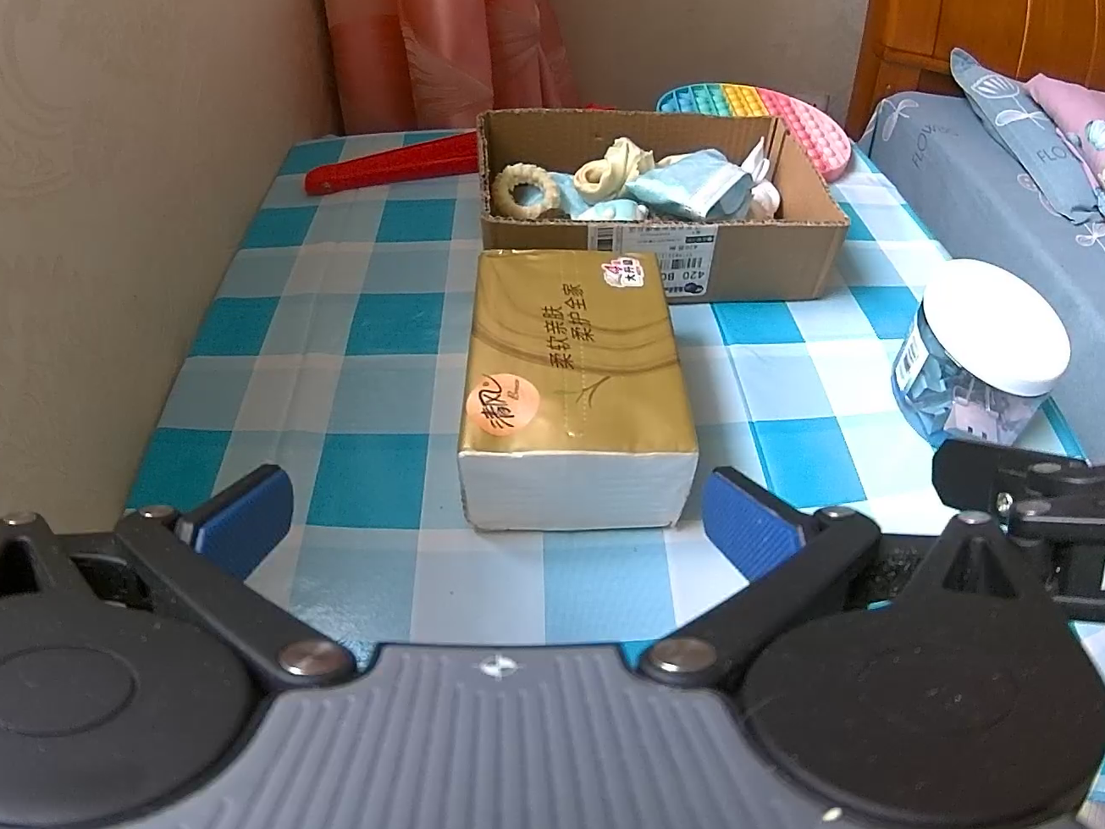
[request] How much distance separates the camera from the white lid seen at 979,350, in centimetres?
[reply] 24.4 cm.
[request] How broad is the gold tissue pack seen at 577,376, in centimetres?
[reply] 9.1 cm.
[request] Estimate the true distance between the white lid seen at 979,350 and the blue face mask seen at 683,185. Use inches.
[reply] 7.4 in.
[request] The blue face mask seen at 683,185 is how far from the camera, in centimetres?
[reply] 34.4 cm.
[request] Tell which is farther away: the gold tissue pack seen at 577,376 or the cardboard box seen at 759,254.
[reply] The cardboard box.
